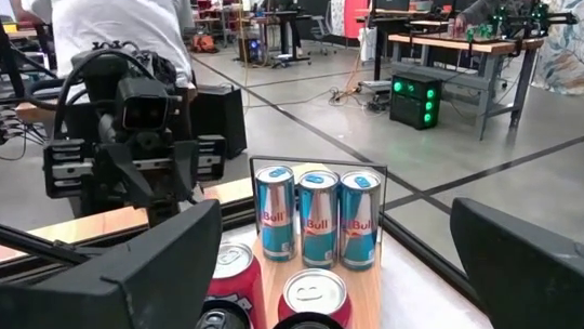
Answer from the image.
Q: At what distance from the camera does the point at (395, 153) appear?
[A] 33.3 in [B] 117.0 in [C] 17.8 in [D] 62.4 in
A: [B] 117.0 in
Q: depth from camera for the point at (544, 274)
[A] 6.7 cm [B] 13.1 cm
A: [A] 6.7 cm
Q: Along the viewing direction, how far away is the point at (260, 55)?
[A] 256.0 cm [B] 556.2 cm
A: [B] 556.2 cm
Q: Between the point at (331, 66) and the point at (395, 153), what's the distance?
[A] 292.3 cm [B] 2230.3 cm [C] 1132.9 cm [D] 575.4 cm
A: [A] 292.3 cm
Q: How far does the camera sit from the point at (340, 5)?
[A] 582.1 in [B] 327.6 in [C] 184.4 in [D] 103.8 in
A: [C] 184.4 in
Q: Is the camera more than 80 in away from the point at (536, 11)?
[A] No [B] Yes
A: [B] Yes
